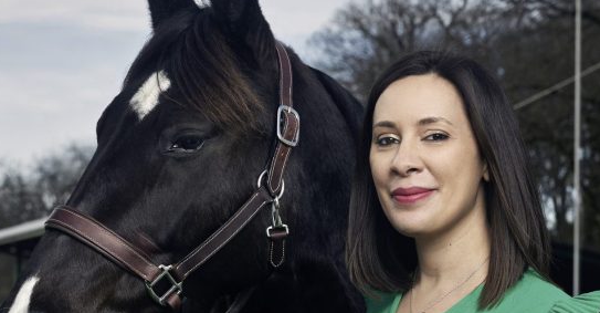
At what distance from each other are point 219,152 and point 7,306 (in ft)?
1.95

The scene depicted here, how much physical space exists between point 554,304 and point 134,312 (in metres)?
1.01

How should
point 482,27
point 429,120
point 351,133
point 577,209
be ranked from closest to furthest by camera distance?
point 429,120 → point 351,133 → point 577,209 → point 482,27

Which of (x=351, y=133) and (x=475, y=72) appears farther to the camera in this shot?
(x=351, y=133)

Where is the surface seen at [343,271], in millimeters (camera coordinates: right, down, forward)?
(117, 311, 2663)

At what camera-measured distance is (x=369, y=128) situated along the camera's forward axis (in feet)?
7.05

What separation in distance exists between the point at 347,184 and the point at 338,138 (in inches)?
5.1

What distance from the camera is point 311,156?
2.61m

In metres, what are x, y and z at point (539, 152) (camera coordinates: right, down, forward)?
(4.85, -0.09, 19.72)

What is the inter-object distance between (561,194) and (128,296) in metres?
20.5

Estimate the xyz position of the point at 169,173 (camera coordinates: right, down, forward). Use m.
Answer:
(-0.30, 0.04, 2.32)

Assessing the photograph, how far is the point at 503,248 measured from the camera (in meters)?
1.86

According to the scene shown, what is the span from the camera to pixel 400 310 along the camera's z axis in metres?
2.05

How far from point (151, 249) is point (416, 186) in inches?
28.2

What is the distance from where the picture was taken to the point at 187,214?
91.9 inches

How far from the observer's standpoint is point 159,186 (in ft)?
7.58

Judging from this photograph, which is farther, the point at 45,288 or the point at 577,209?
the point at 577,209

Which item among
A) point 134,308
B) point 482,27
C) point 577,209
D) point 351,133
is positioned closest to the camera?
point 134,308

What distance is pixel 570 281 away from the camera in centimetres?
1387

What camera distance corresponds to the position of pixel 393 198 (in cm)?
196

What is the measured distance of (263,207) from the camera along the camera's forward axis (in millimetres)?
2435

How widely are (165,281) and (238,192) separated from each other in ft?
0.90
